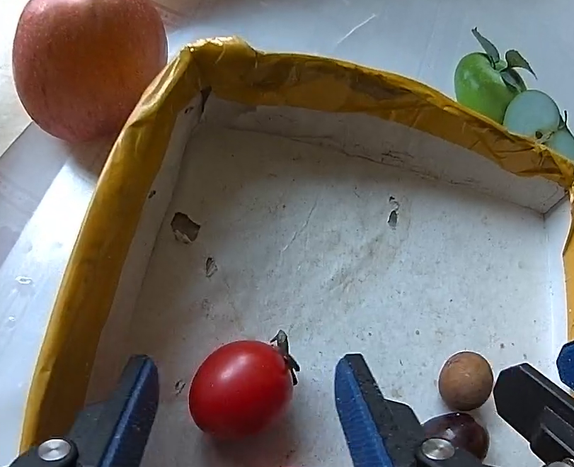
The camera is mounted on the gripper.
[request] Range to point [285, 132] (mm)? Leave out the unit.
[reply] 179
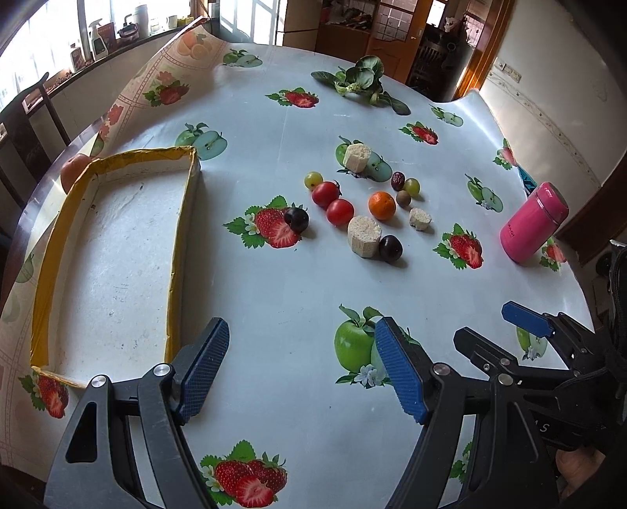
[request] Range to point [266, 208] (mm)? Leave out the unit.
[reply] 281
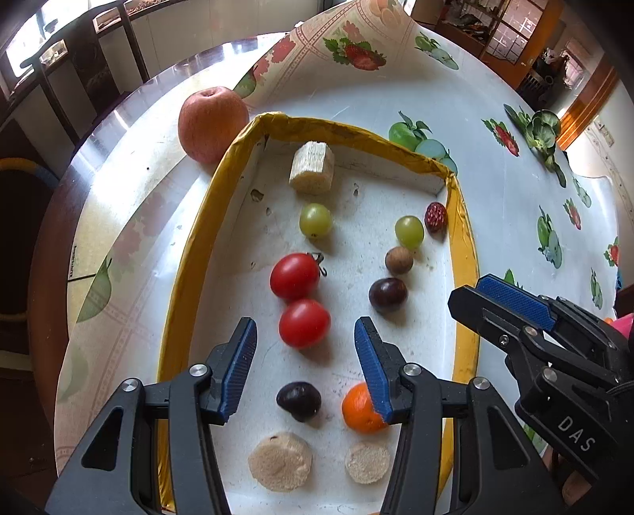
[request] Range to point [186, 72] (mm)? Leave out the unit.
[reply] 330
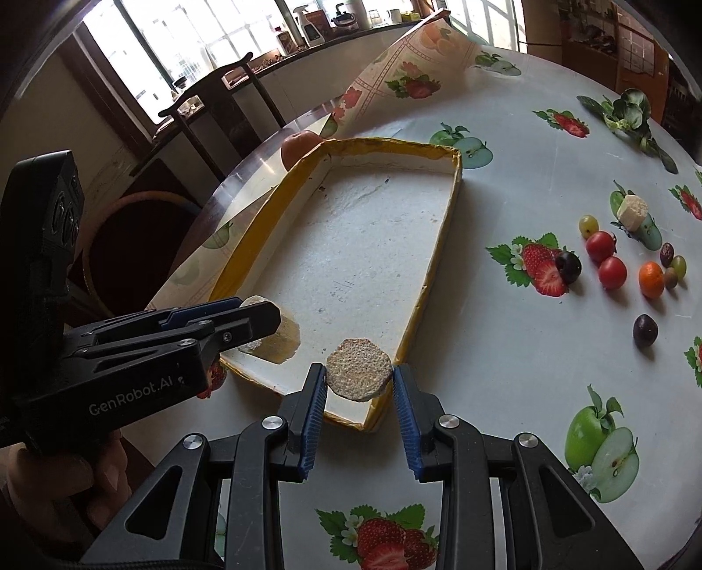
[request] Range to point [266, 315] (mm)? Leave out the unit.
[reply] 148
